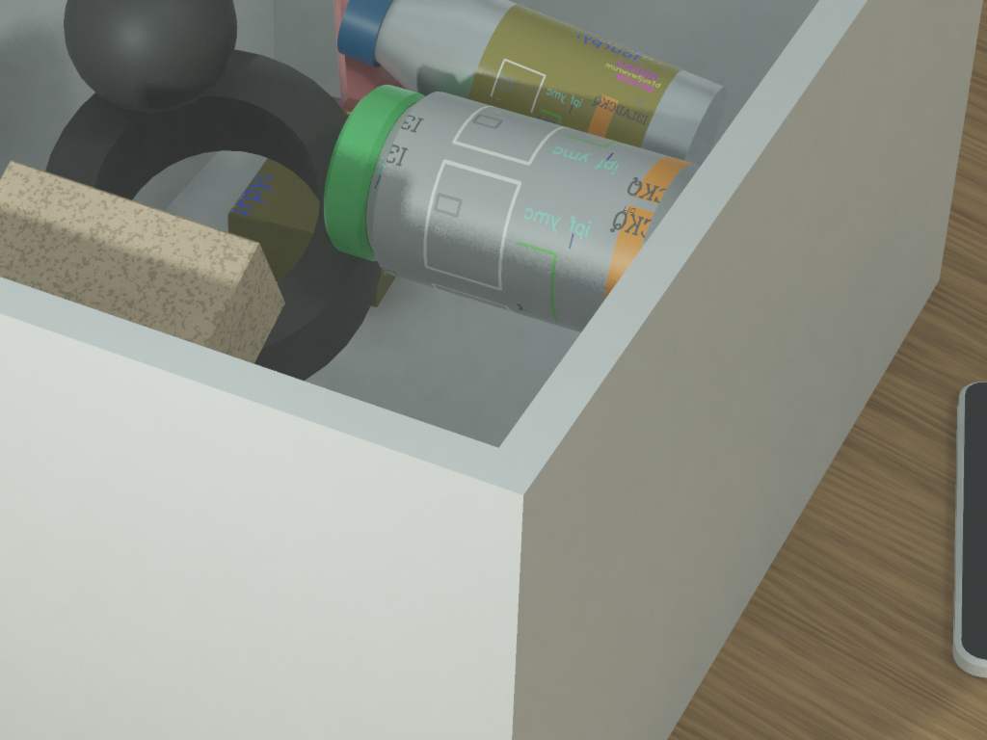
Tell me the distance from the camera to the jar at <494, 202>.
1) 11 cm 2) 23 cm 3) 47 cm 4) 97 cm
4
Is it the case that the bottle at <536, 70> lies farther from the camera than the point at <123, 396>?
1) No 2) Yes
2
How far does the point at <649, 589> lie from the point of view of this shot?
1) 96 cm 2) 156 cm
1
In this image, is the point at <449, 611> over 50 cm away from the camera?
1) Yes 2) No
1
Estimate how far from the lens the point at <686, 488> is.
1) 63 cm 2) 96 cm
2
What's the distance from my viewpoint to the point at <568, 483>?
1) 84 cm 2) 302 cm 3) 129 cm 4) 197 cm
1
